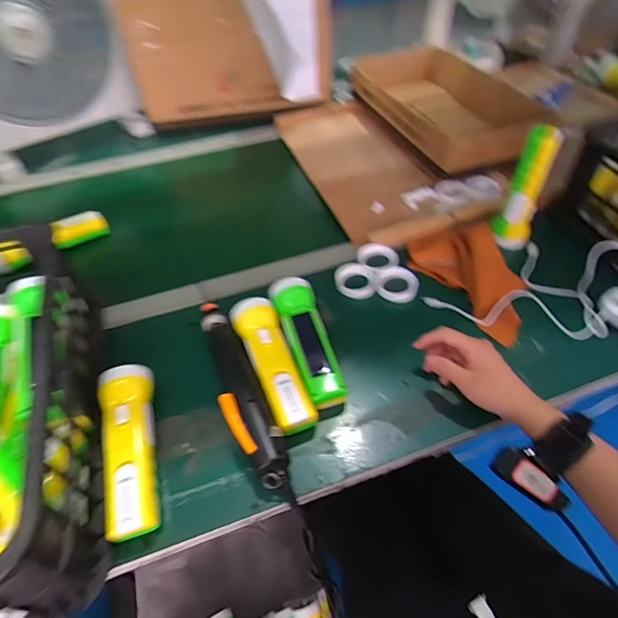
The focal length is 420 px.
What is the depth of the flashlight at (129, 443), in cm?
43.0
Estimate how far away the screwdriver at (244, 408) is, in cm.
47.8
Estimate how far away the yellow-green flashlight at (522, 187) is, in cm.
58.9
